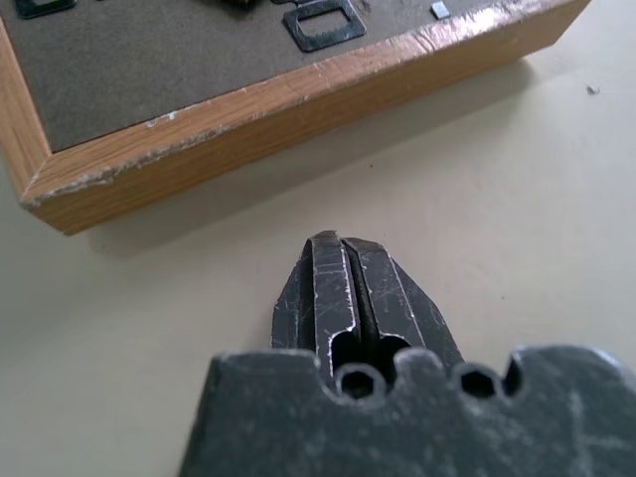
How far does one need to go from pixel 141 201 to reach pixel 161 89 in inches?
1.25

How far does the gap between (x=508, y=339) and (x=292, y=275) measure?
75mm

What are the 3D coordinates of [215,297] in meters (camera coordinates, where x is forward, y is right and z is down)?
(0.113, -0.028, 0.017)

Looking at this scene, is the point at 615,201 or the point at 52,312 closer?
the point at 52,312

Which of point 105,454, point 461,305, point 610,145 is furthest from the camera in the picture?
point 610,145

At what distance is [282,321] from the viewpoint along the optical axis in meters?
0.069

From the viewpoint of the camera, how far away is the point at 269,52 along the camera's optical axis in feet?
0.384

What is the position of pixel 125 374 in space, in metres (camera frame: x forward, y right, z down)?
(0.103, -0.049, 0.036)

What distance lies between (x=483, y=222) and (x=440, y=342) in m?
0.080

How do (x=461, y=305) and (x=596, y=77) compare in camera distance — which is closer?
(x=461, y=305)

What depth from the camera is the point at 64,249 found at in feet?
0.366

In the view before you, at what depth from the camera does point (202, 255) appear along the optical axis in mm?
115

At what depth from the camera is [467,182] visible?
0.444 feet

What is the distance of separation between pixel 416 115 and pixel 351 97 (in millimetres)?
35

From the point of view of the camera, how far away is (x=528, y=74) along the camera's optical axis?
0.158m

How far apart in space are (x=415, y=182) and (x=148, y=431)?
108 millimetres

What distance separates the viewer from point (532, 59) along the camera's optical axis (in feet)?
0.528

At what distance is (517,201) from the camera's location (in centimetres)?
13.5

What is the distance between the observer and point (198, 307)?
0.111 meters

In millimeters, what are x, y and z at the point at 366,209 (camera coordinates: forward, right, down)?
(127, 17, -9)

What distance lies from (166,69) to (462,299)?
0.110m

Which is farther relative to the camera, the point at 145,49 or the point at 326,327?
the point at 145,49

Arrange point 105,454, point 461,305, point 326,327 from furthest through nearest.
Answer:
point 461,305, point 105,454, point 326,327
